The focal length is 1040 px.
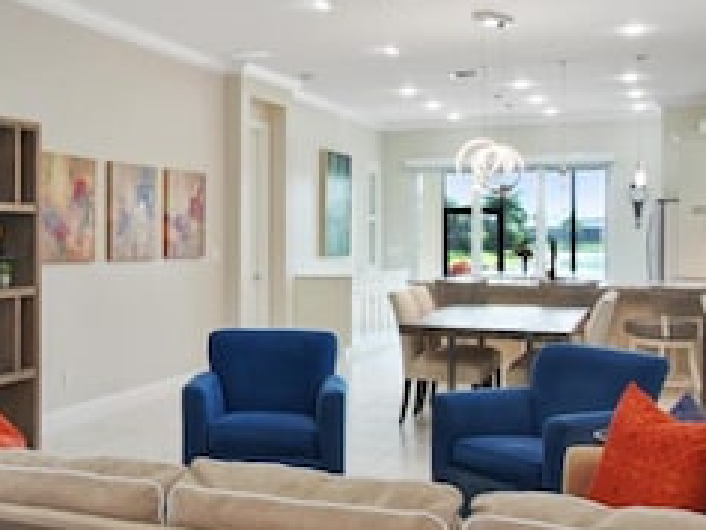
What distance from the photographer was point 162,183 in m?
7.72

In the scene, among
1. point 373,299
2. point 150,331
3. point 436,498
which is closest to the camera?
point 436,498

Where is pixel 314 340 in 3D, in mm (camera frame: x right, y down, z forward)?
(-202, 362, 5089)

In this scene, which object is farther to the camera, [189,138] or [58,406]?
[189,138]

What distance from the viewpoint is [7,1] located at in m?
5.76

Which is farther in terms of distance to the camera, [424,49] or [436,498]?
[424,49]

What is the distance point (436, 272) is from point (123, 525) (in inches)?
503

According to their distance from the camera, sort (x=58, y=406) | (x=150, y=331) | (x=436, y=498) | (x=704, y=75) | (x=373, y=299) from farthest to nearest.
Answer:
(x=373, y=299) → (x=704, y=75) → (x=150, y=331) → (x=58, y=406) → (x=436, y=498)

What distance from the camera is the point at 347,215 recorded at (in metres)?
12.5

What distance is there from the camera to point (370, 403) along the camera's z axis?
26.7 feet

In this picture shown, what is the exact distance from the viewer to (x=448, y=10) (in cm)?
692

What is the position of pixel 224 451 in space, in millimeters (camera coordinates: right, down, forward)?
(-579, 825, 4652)

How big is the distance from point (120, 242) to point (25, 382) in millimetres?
1979

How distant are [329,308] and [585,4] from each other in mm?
4290

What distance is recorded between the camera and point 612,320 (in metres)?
8.02

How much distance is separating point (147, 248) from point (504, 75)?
4.20 metres

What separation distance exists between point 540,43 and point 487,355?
106 inches

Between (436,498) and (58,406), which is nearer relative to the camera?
(436,498)

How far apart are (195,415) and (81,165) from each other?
101 inches

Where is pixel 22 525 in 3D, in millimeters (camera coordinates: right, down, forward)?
(-646, 511, 1986)

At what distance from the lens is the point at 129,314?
7.30 m

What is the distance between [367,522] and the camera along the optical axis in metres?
1.90

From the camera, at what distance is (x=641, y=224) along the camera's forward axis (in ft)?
44.3
